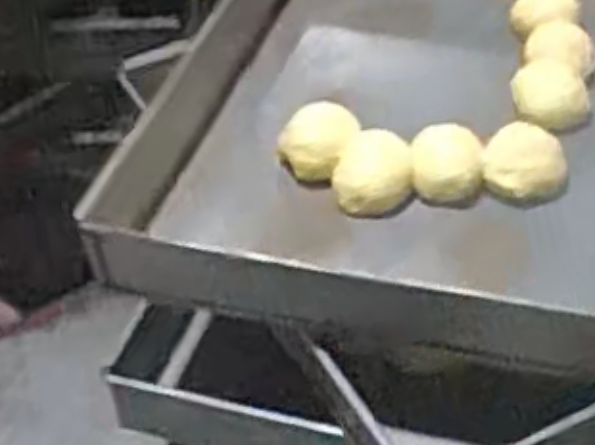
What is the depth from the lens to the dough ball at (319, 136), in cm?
74.8
